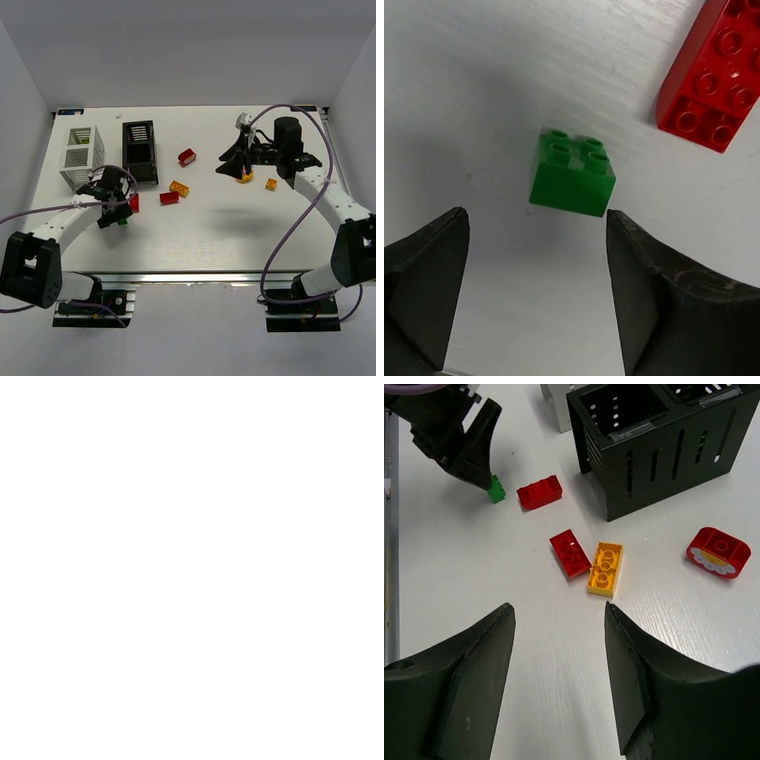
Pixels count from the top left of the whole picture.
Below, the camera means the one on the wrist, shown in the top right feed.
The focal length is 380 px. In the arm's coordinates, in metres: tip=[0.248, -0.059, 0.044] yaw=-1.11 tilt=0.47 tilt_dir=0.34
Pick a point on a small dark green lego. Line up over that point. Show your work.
Small dark green lego: pixel (574, 172)
Where the gripper would land: (535, 211)
Gap right in the image ≈ 0.015 m
Gap up in the image ≈ 0.018 m
Image right, in the arm's axes = (cos(yaw), sin(yaw)) = (cos(-1.11), sin(-1.11)) = (0.445, -0.896)
Image up, in the arm's axes = (-sin(yaw), cos(yaw)) = (0.896, 0.445)
Move = gap right × image right + gap up × image up = 0.015 × (0.445, -0.896) + 0.018 × (0.896, 0.445) = (0.023, -0.005) m
Target = tip + move = (0.248, -0.059) + (0.023, -0.005) = (0.271, -0.064) m
Distance to move = √(0.023² + (-0.005)²) = 0.024 m
Lined up before the move (within 0.02 m)? 0.024 ≥ 0.02, so no
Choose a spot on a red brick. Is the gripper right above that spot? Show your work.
Red brick: pixel (735, 57)
Where the gripper would land: (535, 211)
Gap right in the image ≈ 0.075 m
Gap up in the image ≈ 0.060 m
Image right, in the arm's axes = (cos(yaw), sin(yaw)) = (cos(-1.11), sin(-1.11)) = (0.445, -0.896)
Image up, in the arm's axes = (-sin(yaw), cos(yaw)) = (0.896, 0.445)
Move = gap right × image right + gap up × image up = 0.075 × (0.445, -0.896) + 0.060 × (0.896, 0.445) = (0.087, -0.040) m
Target = tip + move = (0.248, -0.059) + (0.087, -0.040) = (0.335, -0.099) m
Distance to move = √(0.087² + (-0.040)²) = 0.096 m
Lined up (within 0.02 m)? 0.096 ≥ 0.02, so no
